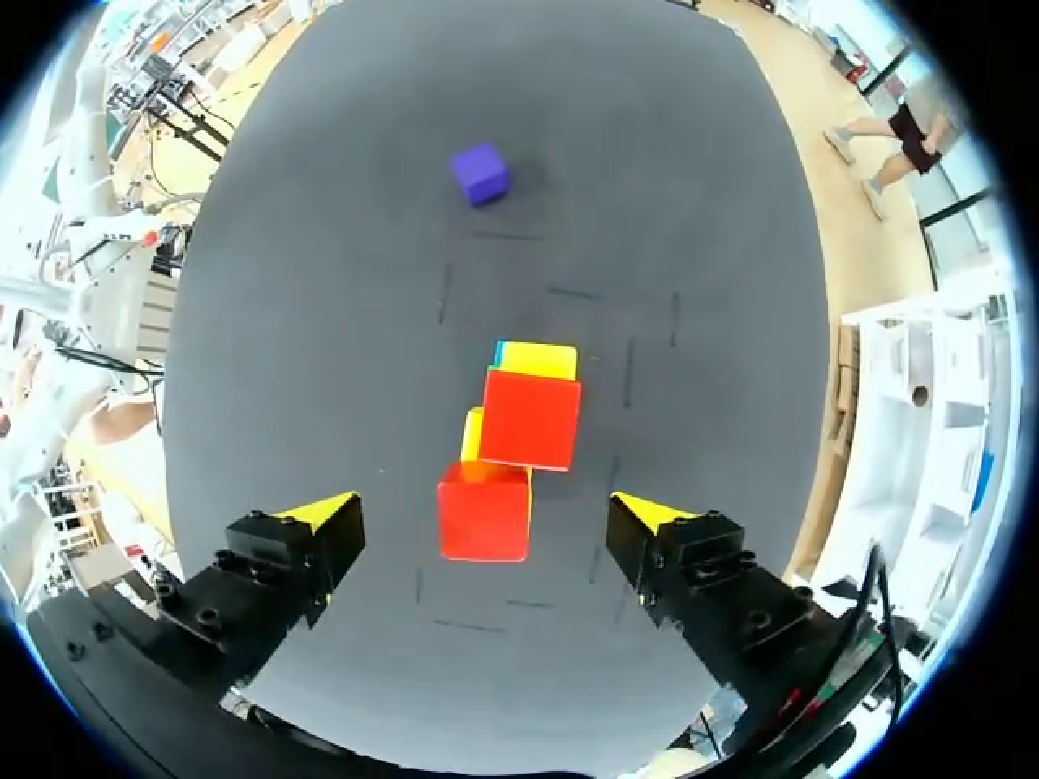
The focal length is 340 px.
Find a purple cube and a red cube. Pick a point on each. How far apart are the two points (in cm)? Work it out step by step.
Purple cube: pixel (481, 174), depth ≈ 20.0 cm
Red cube: pixel (531, 413), depth ≈ 10.7 cm
Difference across the image ≈ 14.8 cm
Depth difference = 20.0 - 10.7 = 9.3 cm
Distance = √(difference across the image² + depth difference²) = √(14.8² + 9.3²) = 17.5 cm
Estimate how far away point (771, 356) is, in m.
0.211
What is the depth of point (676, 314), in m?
0.219
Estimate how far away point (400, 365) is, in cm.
23.1
